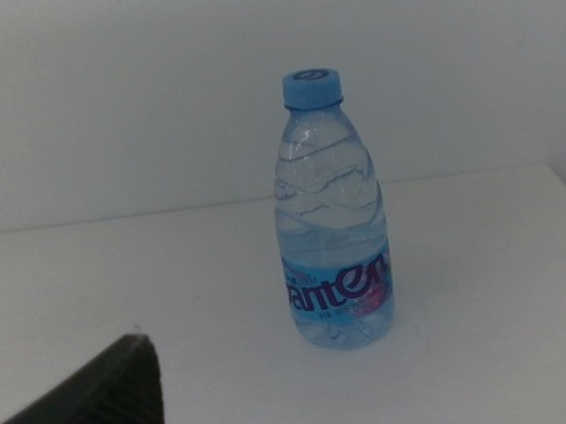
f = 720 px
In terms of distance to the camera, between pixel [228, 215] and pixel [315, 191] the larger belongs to pixel [228, 215].
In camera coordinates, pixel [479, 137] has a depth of 25.0 in.
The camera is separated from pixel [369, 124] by 24.9 in.
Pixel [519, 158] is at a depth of 25.3 in.
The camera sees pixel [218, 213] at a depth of 25.6 in.
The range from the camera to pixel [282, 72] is 24.1 in.
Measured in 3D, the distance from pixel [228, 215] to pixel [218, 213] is 0.4 in.
